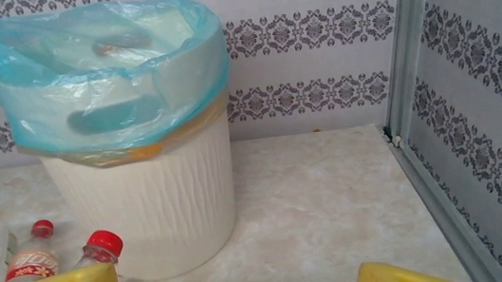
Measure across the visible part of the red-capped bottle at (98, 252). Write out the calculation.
Physical size ≈ 3.0 cm
Edges: (84, 246), (116, 261)
Size in pixels = √((116 − 84)² + (261 − 246)²) = 35 px
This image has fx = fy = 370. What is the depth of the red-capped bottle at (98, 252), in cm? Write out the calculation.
Depth = focal length × physical size / size in pixels = 370 × 3.0 / 35 = 31.7 cm
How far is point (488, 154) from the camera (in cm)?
49.7
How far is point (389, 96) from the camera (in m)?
0.741
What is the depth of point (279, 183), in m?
0.640
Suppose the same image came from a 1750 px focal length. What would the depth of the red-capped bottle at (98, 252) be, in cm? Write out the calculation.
Depth = focal length × physical size / size in pixels = 1750 × 3.0 / 35 = 150.0 cm
